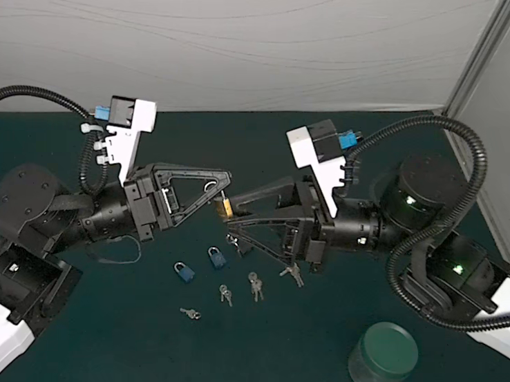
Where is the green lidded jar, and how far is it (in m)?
(387, 354), 0.767 m
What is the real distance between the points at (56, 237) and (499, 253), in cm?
91.9
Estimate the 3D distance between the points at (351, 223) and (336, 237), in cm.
2.2
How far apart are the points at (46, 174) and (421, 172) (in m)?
0.348
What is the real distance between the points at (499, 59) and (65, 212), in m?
1.054
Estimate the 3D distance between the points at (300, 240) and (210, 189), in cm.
10.7
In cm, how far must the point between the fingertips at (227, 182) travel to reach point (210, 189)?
2.0
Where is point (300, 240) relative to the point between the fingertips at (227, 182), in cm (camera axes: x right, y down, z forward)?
7.1, 5.7, -3.3
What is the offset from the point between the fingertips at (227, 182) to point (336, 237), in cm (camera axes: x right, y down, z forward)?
11.0, 5.7, -1.8
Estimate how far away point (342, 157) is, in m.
0.494
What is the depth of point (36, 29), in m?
1.053
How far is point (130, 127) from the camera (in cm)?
51.4
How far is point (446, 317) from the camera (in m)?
0.492
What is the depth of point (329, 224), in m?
0.496
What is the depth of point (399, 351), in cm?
76.5
